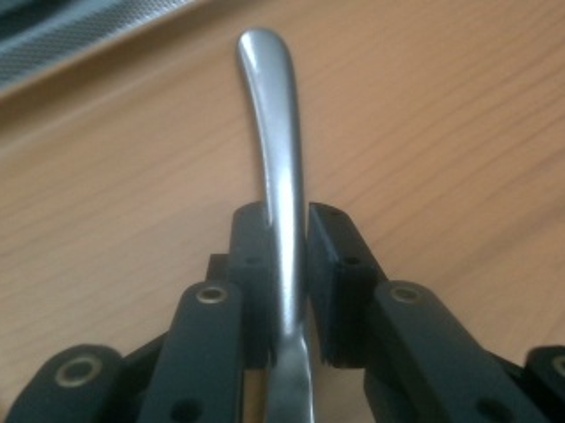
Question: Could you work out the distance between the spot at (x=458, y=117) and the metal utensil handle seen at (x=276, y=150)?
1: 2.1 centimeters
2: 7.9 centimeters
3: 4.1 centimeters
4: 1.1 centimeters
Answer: 2

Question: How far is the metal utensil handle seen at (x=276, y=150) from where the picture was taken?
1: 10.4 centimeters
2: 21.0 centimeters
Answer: 1

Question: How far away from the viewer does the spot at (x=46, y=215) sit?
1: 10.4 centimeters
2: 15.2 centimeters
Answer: 1

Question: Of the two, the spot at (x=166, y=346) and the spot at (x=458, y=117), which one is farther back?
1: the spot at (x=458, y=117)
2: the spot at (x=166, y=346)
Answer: 1

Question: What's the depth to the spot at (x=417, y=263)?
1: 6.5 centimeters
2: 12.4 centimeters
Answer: 2

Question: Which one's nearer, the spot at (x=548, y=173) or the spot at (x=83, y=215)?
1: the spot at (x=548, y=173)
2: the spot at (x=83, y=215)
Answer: 2

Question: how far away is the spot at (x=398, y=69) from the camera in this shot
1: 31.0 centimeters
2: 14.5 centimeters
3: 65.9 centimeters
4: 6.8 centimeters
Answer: 2

